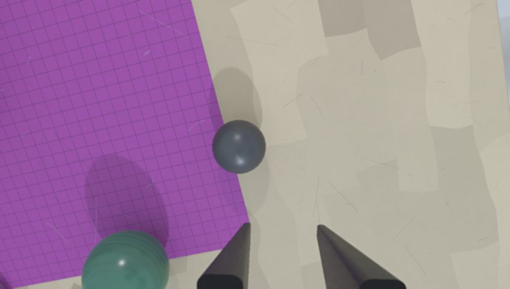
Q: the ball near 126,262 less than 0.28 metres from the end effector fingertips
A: yes
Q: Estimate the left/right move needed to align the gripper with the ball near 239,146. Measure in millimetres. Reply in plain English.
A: The horizontal offset in the image from the tool tip to the ball near 239,146 is 25 millimetres left.
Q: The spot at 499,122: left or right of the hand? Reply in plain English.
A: Measured against the claw, the spot at 499,122 lies right.
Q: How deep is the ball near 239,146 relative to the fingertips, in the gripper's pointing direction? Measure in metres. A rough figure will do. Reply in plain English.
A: The remaining forward travel before the fingers are even with the ball near 239,146 is 0.10 metres.
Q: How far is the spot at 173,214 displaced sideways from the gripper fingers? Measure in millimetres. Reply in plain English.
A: Measured sideways from the fingers, the position of the spot at 173,214 is 84 millimetres left.
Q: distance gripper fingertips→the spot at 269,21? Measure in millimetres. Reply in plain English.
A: Straight-line range from the fingertips to the spot at 269,21: 168 millimetres.
